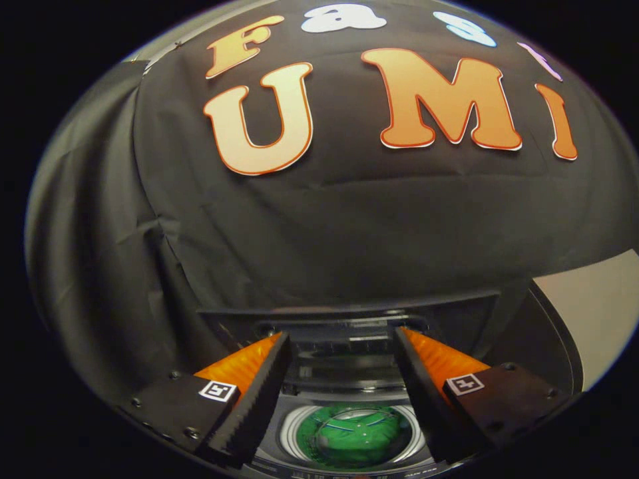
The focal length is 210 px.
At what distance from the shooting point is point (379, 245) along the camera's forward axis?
53.9 cm

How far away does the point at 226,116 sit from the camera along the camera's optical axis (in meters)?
0.463

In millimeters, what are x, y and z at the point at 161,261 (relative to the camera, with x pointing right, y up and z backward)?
(-504, -74, -535)

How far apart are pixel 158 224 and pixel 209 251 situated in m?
0.211

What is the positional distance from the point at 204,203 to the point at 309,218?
35.6 centimetres

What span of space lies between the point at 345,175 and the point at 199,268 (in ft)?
1.861

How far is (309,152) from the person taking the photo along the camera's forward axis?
0.474 metres

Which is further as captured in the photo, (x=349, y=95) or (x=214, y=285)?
(x=214, y=285)

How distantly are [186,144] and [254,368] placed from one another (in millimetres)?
728

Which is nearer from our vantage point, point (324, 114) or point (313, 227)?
point (324, 114)

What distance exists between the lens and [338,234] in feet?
1.824

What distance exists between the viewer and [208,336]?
2.100 ft

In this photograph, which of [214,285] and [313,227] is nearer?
[313,227]

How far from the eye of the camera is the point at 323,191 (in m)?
0.513

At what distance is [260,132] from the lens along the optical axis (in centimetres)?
47.2

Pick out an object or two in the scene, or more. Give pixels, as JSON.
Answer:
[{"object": "washing machine", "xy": [347, 373]}, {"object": "green clothes", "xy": [353, 435]}]

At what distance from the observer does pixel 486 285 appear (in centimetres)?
50.3

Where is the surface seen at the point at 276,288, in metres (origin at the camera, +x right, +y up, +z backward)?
(-0.146, -0.186, -0.694)
